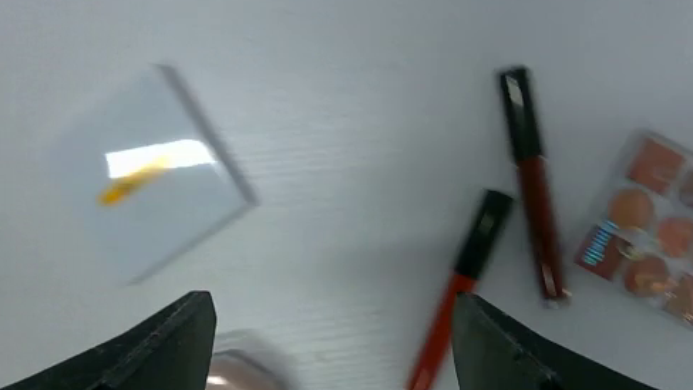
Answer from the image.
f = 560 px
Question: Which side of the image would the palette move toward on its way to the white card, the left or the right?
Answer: left

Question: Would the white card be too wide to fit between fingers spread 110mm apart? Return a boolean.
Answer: false

